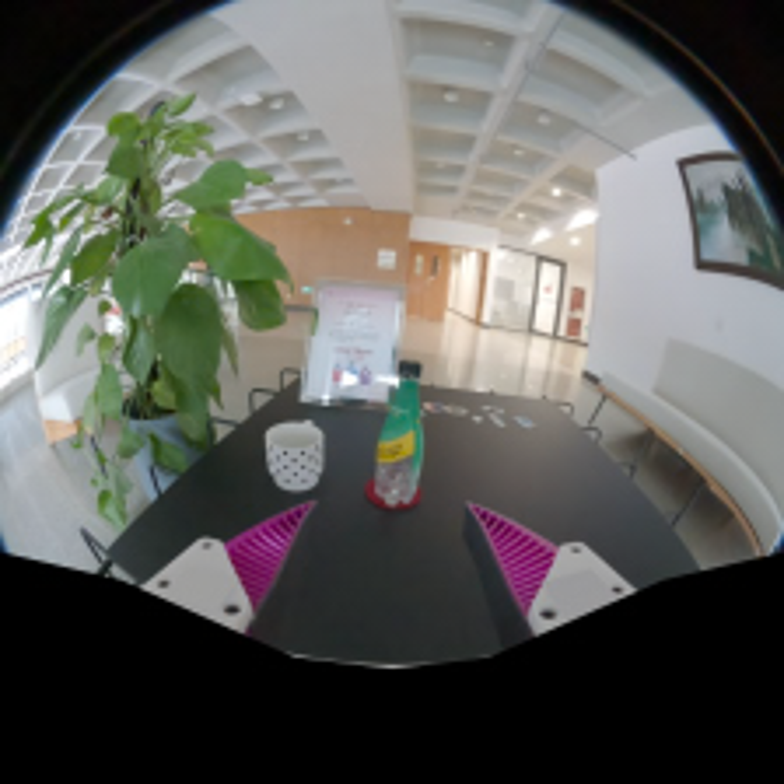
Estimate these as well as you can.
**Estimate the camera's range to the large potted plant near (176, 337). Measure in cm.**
~48.8cm

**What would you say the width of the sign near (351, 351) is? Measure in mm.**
~220mm

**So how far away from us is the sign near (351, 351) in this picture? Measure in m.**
~0.778m

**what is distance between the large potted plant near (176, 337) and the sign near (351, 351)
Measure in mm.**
~434mm

